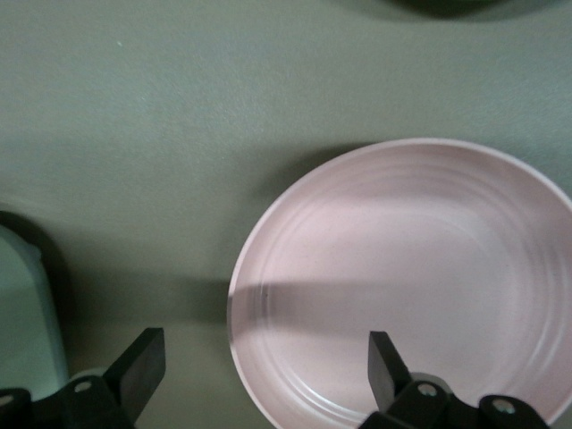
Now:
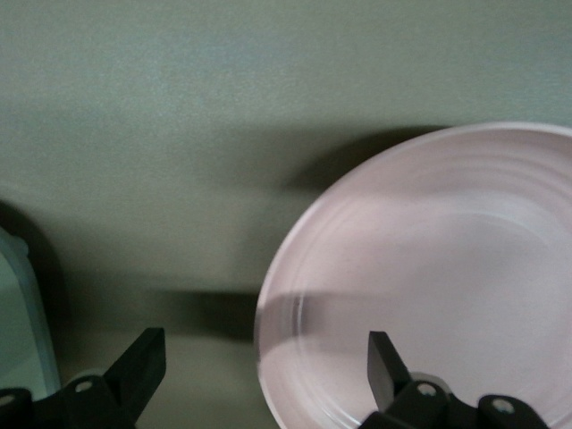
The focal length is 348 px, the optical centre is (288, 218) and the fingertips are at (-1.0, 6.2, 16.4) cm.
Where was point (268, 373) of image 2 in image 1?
[242, 356]
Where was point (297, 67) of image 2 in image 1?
[256, 99]
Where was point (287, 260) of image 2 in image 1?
[252, 256]
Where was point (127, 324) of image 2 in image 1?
[125, 317]
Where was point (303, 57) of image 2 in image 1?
[261, 91]
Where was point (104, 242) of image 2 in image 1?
[103, 246]
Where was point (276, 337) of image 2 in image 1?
[248, 323]
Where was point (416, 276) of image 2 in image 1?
[365, 268]
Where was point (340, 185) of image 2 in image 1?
[289, 191]
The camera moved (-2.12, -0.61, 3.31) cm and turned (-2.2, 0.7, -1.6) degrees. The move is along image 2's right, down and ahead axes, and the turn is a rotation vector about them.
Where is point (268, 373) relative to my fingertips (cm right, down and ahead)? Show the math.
Match in image 1: (242, 356)
Lens distortion: small
Without the rotation = (242, 356) rotated by (2.2, -0.7, 1.6) degrees = (235, 340)
Shift in x = 235 - 268 = -33 px
Pixels from centre = 235 - 288 = -53 px
Depth = (focal length * move right - pixels from centre * move ahead) / shift = (348 * (-2.12) - (-53) * 3.31) / (-33) = (-737.76 - (-175.43)) / (-33) = -562.33 / (-33) = 17.0 cm
Right of the camera = (x - centre x) * depth / focal length = (268 - 288) * 17.0 / 348 = -1.0 cm
Down from the camera = (y - centre y) * depth / focal length = (373 - 218) * 17.0 / 348 = 7.6 cm
From the fingertips = (right, down, depth) - fingertips = (-1.0, 7.6, 17.0) - (-1.0, 6.2, 16.4) = (0.0, 1.4, 0.6) cm
Would closing now pinch that exact spot? maybe
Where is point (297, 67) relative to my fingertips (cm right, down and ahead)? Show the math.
Match in image 1: (256, 99)
Lens distortion: small
Without the rotation = (256, 99) rotated by (2.2, -0.7, 1.6) degrees = (255, 83)
Shift in x = 255 - 297 = -42 px
Pixels from centre = 255 - 288 = -33 px
Depth = (focal length * move right - pixels from centre * move ahead) / shift = (348 * (-2.12) - (-33) * 3.31) / (-42) = (-737.76 - (-109.23)) / (-42) = -628.53 / (-42) = 15.0 cm
Right of the camera = (x - centre x) * depth / focal length = (297 - 288) * 15.0 / 348 = 0.4 cm
Down from the camera = (y - centre y) * depth / focal length = (67 - 218) * 15.0 / 348 = -6.5 cm
From the fingertips = (right, down, depth) - fingertips = (0.4, -6.5, 15.0) - (-1.0, 6.2, 16.4) = (1.4, -12.7, -1.4) cm
Would closing now pinch that exact spot? no
